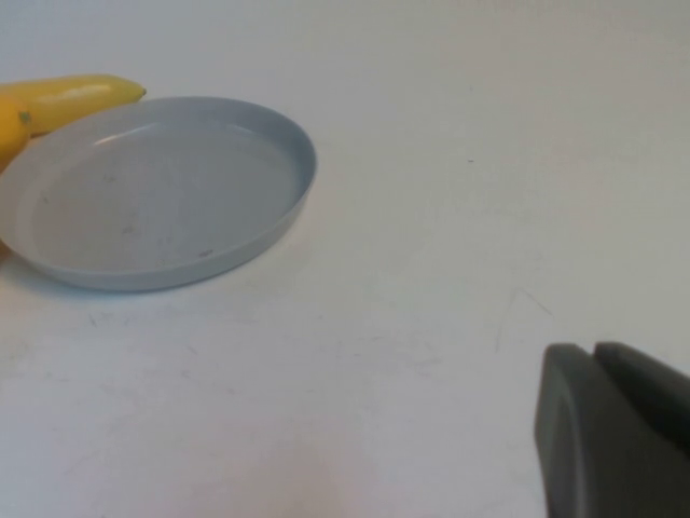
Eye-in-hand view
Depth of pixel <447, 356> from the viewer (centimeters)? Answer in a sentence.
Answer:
Along the camera's viewing axis, pixel <447, 356> is 29.4 cm out.
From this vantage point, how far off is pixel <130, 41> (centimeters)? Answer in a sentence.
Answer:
The depth of pixel <130, 41> is 56.5 cm.
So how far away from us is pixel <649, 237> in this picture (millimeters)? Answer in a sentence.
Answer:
The camera sees pixel <649, 237> at a depth of 354 mm.
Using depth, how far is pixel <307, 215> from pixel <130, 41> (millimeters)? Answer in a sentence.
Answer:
The actual distance between pixel <307, 215> and pixel <130, 41> is close to 299 mm.
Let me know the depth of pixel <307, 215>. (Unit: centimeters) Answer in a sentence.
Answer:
The estimated depth of pixel <307, 215> from the camera is 37.5 cm.
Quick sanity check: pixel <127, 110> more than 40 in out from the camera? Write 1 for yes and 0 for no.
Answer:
0
